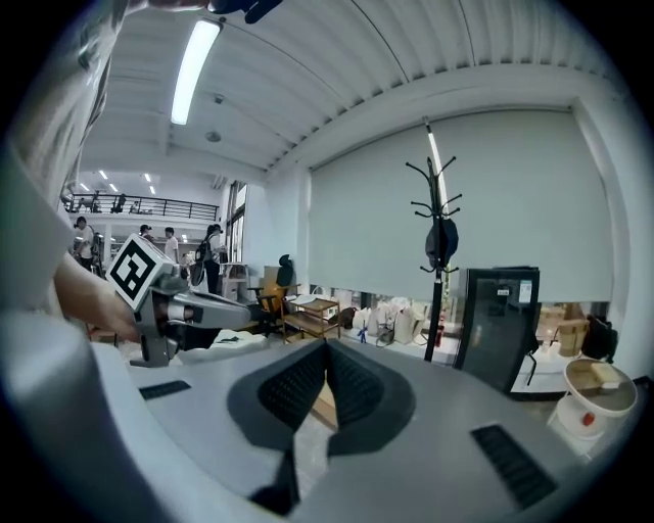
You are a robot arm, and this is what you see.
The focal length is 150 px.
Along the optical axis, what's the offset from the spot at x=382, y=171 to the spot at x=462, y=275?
Approx. -0.72 m.
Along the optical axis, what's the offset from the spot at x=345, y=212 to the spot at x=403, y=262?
Approx. -0.44 m.
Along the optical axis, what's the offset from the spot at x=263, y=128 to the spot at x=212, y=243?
Approx. 0.97 m.
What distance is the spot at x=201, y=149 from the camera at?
Approx. 1.78 m.
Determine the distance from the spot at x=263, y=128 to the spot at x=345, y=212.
Approx. 1.70 m.
